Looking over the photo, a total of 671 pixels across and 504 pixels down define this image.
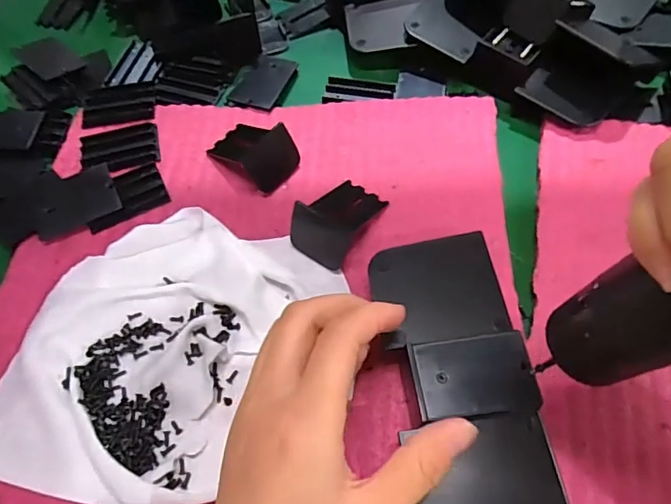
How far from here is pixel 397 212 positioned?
1.061ft

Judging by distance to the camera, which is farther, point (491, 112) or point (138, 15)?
point (138, 15)

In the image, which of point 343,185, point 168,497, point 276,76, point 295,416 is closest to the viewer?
point 295,416

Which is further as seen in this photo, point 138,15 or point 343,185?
point 138,15

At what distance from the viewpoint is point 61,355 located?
28.3 cm

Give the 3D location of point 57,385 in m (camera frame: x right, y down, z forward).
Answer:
(-0.151, 0.073, 0.274)

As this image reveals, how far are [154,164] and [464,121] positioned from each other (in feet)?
0.71

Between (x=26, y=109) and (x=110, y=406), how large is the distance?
23.8 cm

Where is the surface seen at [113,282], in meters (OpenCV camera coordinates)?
(-0.133, 0.018, 0.303)

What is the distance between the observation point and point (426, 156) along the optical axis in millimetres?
344

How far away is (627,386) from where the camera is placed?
265mm

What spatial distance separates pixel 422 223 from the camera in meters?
0.32

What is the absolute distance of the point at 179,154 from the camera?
0.36 metres

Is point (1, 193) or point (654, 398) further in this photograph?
point (1, 193)

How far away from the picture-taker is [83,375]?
27.6cm

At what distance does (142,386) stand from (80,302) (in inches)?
2.58

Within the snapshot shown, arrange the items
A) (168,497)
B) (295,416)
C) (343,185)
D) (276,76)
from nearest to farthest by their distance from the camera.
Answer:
(295,416) → (168,497) → (343,185) → (276,76)

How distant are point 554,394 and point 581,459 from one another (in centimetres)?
3.2

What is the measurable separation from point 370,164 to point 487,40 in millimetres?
121

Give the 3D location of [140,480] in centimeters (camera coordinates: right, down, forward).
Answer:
(-9.7, 11.3, 25.1)

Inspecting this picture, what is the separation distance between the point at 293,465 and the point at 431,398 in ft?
0.27

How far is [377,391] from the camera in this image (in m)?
0.27

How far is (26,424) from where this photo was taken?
267 mm
